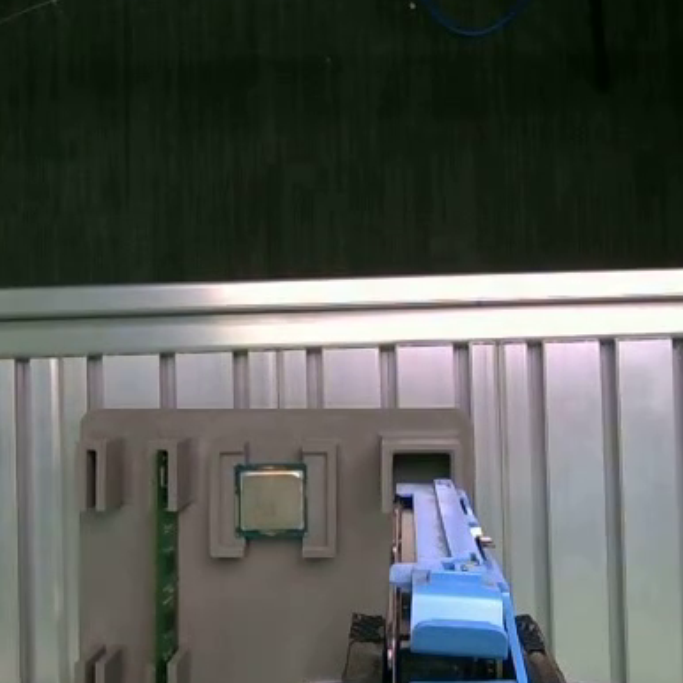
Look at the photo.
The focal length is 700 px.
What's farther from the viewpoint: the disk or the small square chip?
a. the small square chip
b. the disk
a
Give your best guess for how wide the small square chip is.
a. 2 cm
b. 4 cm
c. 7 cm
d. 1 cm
b
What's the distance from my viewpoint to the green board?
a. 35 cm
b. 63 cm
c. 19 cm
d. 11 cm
a
